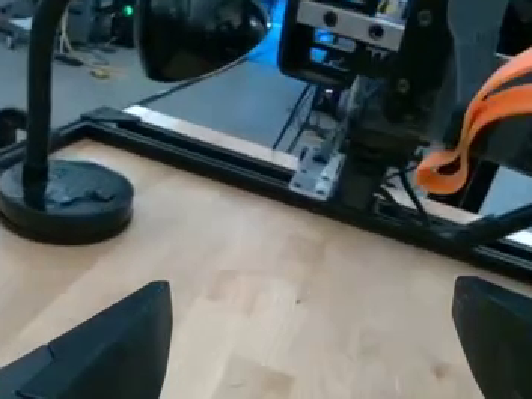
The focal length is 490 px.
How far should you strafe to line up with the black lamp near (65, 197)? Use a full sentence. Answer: The left/right displacement of the black lamp near (65, 197) relative to the tool tip is 7.7 inches left.
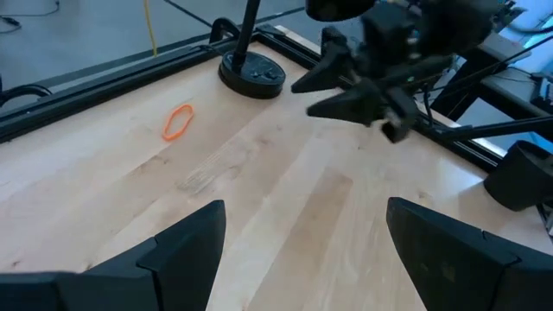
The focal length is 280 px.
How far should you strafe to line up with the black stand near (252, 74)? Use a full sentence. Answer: The left/right displacement of the black stand near (252, 74) relative to the tool tip is 2.3 inches left.
